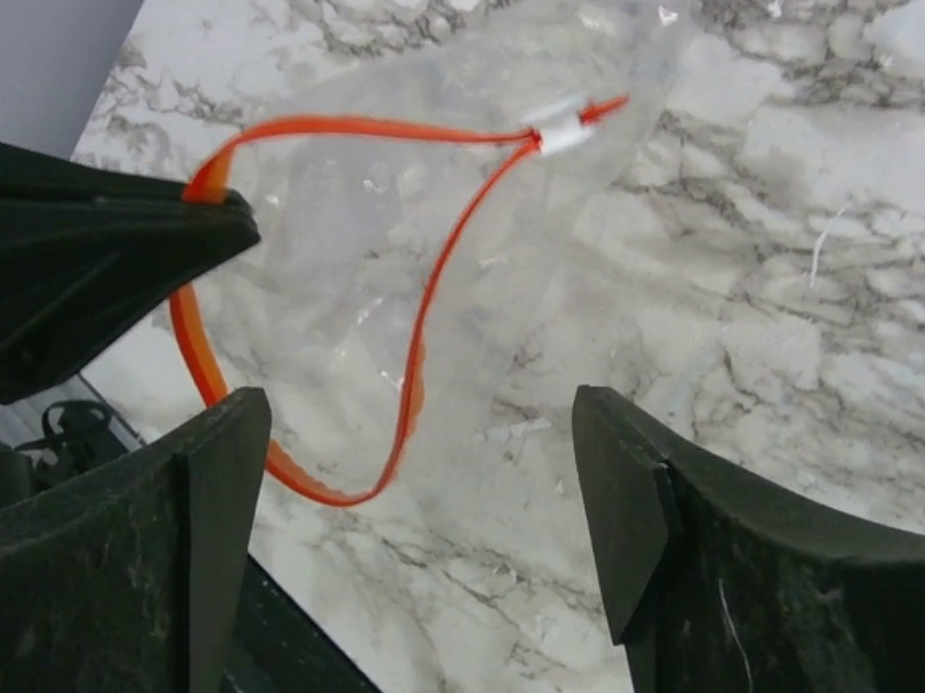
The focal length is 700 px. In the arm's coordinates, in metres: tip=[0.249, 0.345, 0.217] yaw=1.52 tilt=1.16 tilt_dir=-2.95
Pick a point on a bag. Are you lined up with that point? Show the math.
Bag: pixel (417, 213)
Spot straight below the gripper: (643, 436)
Error right in the picture ≈ -0.119 m
Error up in the picture ≈ 0.129 m
Picture right, in the arm's axes = (cos(yaw), sin(yaw)) = (cos(1.52), sin(1.52)) = (0.051, 0.999)
Picture up, in the arm's axes = (-sin(yaw), cos(yaw)) = (-0.999, 0.051)
Move = error right × picture right + error up × picture up = -0.119 × (0.051, 0.999) + 0.129 × (-0.999, 0.051) = (-0.135, -0.112) m
Goal = tip + move = (0.249, 0.345) + (-0.135, -0.112) = (0.114, 0.233) m
Length of the move = √((-0.135)² + (-0.112)²) = 0.175 m
Lined up (within 0.02 m)? 0.175 ≥ 0.02, so no
